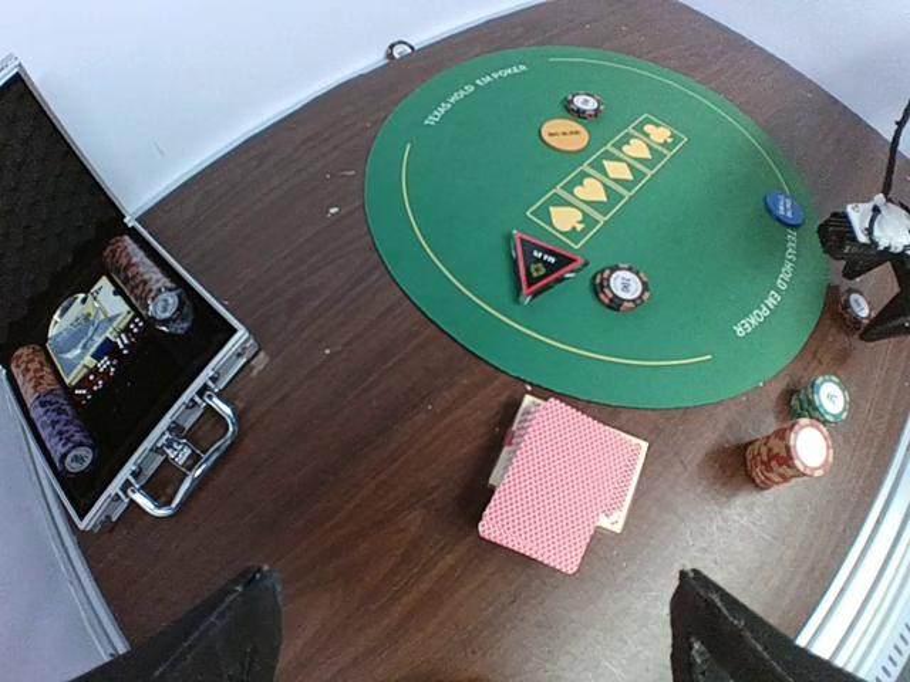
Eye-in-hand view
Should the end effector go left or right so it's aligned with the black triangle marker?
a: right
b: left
a
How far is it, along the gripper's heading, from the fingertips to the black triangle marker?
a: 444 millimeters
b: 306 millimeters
b
